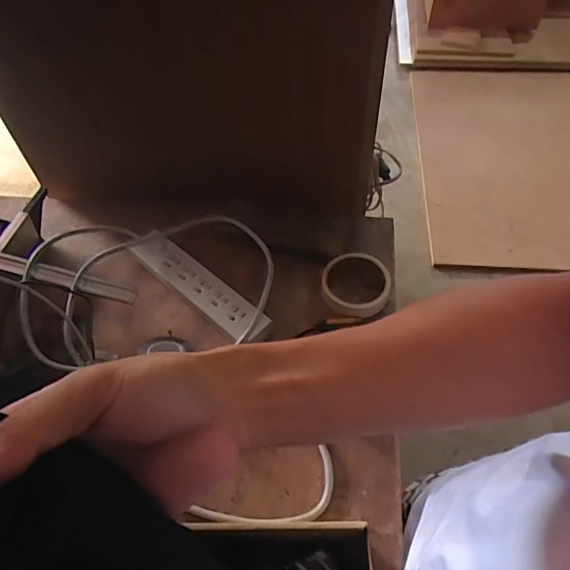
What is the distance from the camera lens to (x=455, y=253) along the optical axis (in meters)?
1.81

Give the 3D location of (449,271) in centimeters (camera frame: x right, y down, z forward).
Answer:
(58.4, -4.9, 170.8)

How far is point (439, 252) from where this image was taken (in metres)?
1.81

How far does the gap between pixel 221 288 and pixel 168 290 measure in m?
0.09

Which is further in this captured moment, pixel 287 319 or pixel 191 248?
pixel 191 248

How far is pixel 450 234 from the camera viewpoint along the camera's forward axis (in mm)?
1879

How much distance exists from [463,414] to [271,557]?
9.83 inches

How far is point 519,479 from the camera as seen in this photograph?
0.37 meters

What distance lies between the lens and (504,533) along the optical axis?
1.096 feet

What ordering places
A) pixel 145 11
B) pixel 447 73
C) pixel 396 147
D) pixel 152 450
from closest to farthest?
pixel 152 450, pixel 145 11, pixel 396 147, pixel 447 73

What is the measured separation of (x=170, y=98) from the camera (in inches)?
28.66

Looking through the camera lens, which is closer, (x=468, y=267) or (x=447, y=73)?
(x=468, y=267)

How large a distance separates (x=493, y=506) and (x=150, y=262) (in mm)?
496

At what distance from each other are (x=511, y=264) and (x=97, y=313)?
1.64 meters

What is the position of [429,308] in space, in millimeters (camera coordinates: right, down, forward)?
(91, 15, 303)

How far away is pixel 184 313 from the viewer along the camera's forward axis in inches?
25.69

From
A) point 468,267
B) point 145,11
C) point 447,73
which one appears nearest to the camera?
point 145,11

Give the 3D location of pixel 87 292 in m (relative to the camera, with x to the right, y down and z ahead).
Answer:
(-0.255, 0.010, 0.622)

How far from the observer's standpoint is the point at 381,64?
0.71m

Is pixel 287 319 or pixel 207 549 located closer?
pixel 207 549

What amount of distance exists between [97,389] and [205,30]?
0.56 metres

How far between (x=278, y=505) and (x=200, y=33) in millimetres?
582

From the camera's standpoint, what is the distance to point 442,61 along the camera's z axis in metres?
2.56
